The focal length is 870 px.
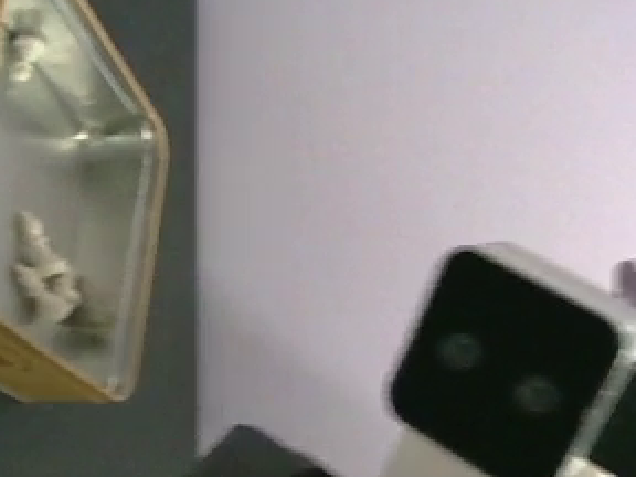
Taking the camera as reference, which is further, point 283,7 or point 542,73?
point 283,7

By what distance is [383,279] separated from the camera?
79.3 centimetres

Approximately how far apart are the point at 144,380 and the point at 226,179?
0.809ft

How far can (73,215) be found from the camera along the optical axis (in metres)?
0.55

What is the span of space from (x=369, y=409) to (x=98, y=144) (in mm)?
354

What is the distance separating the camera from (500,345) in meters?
0.17

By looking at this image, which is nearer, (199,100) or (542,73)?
(542,73)

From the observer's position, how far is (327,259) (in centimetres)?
80.5

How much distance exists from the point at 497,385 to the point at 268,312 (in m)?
0.65

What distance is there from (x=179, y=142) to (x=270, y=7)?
0.18 metres

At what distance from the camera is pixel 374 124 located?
32.09 inches

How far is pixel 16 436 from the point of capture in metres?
0.48

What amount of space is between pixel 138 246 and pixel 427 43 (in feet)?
1.29

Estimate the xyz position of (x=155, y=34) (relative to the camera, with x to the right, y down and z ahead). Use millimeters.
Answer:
(-127, -158, 711)

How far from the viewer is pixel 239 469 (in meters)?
0.16

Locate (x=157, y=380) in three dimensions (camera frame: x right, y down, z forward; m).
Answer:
(-0.124, 0.112, 0.675)

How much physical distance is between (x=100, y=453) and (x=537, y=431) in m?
0.46

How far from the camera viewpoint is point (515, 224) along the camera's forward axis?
766mm

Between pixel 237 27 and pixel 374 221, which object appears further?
pixel 237 27

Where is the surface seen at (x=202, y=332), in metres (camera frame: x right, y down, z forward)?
(-0.108, 0.089, 0.816)

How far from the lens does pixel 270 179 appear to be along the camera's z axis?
825 millimetres
